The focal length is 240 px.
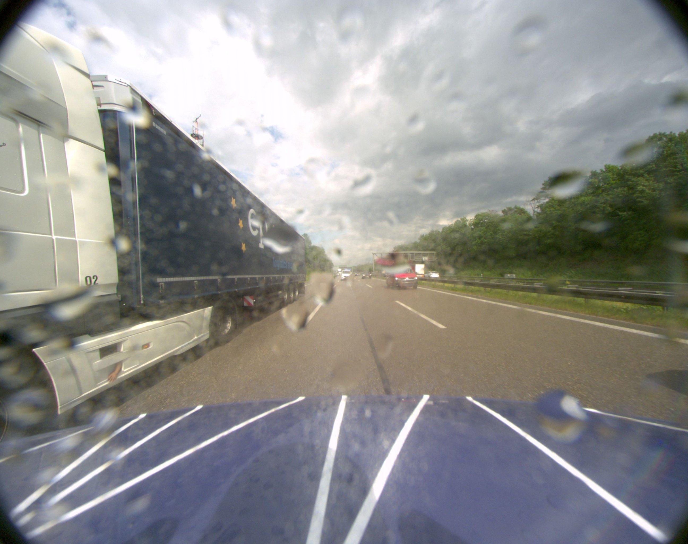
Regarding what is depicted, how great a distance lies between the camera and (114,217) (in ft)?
9.67

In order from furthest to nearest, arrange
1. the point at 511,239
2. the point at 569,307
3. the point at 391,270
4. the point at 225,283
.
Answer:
1. the point at 511,239
2. the point at 391,270
3. the point at 569,307
4. the point at 225,283

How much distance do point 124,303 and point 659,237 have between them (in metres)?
44.3

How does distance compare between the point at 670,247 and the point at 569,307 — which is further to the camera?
the point at 670,247

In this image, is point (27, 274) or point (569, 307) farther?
point (569, 307)

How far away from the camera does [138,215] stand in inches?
124

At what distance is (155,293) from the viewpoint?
11.2ft

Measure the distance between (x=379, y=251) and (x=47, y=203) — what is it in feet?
255

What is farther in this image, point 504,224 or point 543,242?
point 504,224

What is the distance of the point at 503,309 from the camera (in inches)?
366

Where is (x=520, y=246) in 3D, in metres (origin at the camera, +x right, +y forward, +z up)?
(36.17, 49.95, 5.77)

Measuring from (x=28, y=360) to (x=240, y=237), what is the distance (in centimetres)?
480

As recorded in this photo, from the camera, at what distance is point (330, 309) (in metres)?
11.0

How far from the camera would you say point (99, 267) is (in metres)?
2.65

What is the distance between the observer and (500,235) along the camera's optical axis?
183 ft

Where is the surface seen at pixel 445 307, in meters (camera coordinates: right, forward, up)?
(4.26, 10.27, -1.38)

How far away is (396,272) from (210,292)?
19.3 m

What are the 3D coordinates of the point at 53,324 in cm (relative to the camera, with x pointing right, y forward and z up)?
(-270, 223, -46)

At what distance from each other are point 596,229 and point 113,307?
2169 inches

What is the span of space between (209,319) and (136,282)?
1.95 metres

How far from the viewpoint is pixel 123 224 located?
301 cm

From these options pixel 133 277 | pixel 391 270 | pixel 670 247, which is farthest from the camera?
pixel 670 247

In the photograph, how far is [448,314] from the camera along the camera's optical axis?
344 inches
